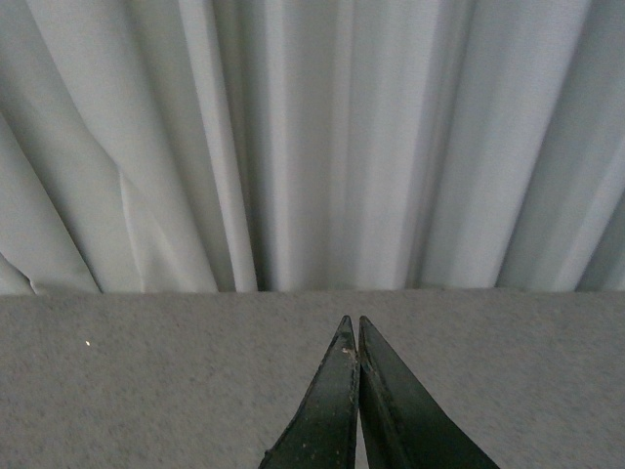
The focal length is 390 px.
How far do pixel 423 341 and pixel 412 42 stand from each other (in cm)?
31.9

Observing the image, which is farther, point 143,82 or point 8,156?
point 8,156

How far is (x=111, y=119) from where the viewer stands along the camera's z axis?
0.366 m

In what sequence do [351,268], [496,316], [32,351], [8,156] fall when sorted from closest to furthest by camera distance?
1. [8,156]
2. [32,351]
3. [496,316]
4. [351,268]

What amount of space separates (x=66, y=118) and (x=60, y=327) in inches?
9.55

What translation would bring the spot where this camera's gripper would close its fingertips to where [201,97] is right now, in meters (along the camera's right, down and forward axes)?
(-0.114, -0.159, 0.270)

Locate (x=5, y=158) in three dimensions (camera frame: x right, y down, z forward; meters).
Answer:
(-0.310, -0.081, 0.388)

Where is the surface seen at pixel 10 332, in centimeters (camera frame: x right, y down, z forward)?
(-35.6, 11.0, 45.3)

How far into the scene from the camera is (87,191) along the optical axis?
18.02 inches

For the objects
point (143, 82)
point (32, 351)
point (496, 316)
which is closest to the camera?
point (143, 82)

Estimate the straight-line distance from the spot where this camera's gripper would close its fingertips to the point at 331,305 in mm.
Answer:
407

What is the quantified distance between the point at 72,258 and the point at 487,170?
520 millimetres

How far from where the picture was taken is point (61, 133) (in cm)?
41.9

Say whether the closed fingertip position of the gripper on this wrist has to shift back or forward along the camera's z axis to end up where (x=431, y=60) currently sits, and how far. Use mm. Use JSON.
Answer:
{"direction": "forward", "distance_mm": 267}

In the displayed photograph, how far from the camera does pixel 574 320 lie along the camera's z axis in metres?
0.481

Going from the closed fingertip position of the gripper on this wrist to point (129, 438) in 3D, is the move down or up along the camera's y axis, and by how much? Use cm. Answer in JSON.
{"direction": "down", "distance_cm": 15.6}

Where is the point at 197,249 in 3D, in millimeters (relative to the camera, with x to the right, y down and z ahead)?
(-146, 13, 491)

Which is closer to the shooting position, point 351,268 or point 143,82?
point 143,82

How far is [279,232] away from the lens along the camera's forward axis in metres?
0.479

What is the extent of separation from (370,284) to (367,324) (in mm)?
464

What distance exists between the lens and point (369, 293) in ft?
1.719

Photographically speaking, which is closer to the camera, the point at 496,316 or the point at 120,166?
the point at 120,166

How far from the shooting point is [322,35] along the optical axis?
0.388 m

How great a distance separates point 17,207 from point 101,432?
0.255m

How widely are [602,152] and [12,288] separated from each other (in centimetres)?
74.4

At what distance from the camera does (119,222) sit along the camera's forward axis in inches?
18.81

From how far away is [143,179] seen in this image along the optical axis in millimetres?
411
